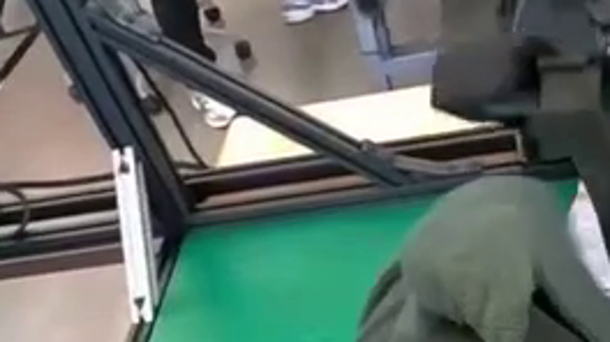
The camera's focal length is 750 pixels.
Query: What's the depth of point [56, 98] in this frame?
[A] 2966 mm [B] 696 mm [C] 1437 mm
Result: A
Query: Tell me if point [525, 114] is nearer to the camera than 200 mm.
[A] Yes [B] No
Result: B
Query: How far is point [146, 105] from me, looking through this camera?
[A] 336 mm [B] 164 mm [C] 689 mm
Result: C
